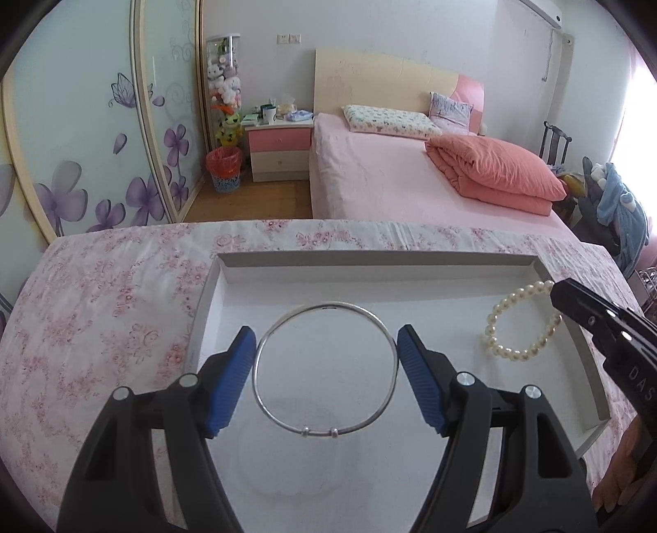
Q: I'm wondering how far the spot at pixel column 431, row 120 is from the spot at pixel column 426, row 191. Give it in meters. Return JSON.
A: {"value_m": 1.10}
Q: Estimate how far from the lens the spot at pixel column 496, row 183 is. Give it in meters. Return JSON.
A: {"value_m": 0.87}
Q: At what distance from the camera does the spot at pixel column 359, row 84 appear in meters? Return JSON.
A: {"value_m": 1.52}
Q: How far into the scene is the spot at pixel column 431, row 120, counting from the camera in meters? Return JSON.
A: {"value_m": 1.59}
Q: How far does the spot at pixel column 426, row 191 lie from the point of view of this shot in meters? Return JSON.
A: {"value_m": 0.97}
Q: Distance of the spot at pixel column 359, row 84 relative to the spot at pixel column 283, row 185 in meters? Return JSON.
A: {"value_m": 0.99}
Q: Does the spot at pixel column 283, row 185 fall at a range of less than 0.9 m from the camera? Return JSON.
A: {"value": false}
